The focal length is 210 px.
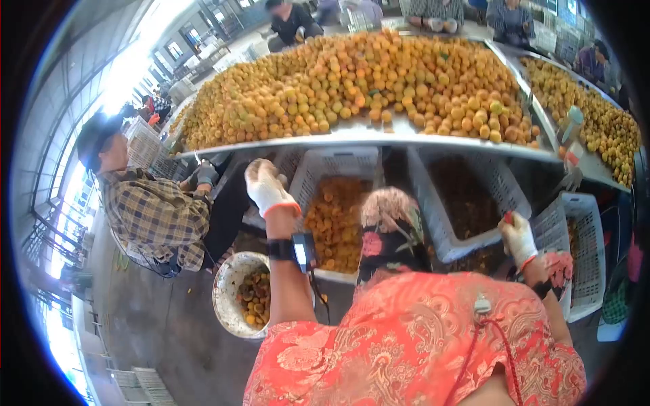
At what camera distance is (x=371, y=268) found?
17.33 inches

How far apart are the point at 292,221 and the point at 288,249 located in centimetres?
5.4

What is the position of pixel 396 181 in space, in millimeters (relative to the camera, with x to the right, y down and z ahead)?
(370, -104, 1150)

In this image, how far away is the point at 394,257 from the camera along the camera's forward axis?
43.3cm

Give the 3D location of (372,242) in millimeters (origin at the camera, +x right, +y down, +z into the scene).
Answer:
(93, 97, 464)

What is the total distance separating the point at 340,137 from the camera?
75.2 cm

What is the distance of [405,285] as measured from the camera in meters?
0.275

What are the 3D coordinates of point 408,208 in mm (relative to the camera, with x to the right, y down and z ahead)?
(181, 21, 468)

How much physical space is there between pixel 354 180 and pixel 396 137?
1.253 feet

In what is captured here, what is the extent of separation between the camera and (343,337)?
0.698ft

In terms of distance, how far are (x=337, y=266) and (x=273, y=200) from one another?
24.69 inches

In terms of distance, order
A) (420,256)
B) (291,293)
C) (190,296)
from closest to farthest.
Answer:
1. (291,293)
2. (420,256)
3. (190,296)

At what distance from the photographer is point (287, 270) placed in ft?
1.101

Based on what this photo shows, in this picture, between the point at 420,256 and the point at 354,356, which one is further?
the point at 420,256

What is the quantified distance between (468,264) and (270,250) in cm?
80.1

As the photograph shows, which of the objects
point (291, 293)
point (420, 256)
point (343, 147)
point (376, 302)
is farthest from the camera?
point (343, 147)

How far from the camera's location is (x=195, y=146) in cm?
105.2

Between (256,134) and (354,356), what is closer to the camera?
(354,356)

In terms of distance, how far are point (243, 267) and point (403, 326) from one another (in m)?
0.712

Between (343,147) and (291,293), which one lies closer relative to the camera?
(291,293)

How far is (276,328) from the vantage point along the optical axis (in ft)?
0.879

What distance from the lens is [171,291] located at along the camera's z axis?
1165mm

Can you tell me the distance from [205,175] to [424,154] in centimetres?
85.8
